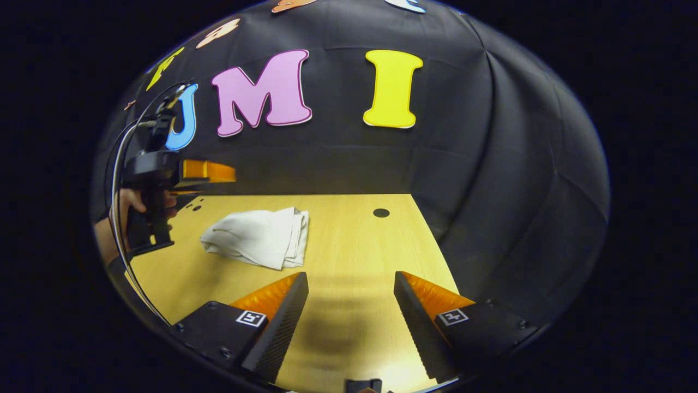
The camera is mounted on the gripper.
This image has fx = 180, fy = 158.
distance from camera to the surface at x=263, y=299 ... 4 inches
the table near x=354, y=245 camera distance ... 18 inches
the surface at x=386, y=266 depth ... 15 inches
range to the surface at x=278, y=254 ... 16 inches
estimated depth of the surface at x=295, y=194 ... 28 inches
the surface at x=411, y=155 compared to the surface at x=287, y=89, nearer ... the surface at x=287, y=89
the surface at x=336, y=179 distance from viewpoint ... 26 inches
